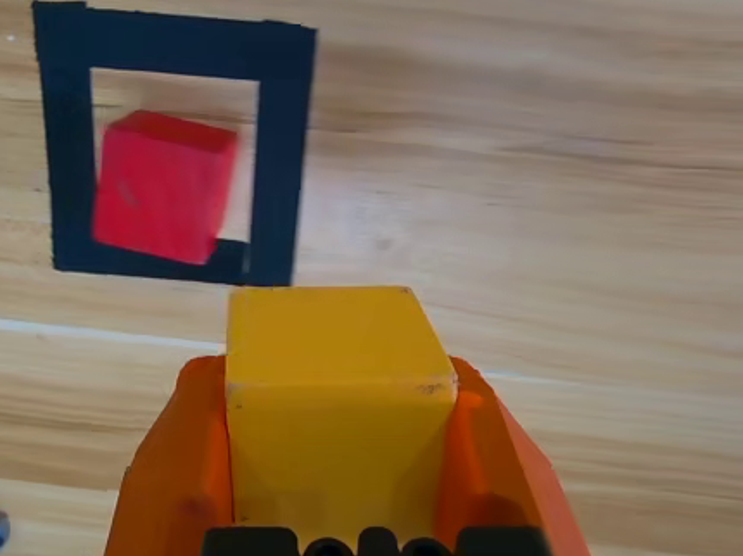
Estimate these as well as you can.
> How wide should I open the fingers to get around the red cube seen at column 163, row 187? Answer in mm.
~43 mm
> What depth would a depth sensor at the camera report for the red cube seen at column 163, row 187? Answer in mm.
~225 mm
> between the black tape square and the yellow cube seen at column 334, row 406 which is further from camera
the black tape square
